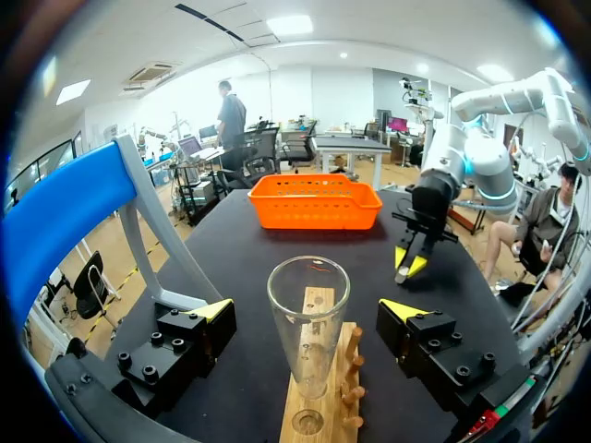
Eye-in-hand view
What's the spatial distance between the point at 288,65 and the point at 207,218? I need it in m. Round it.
My estimate is 5.15 meters.

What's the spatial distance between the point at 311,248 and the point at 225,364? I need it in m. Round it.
My estimate is 0.27 meters.

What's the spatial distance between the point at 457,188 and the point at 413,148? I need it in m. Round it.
My estimate is 4.41 meters.

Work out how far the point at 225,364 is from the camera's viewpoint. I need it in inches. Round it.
Roughly 8 inches from the viewpoint.

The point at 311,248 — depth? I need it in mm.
392 millimeters.

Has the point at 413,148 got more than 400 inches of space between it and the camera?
No.

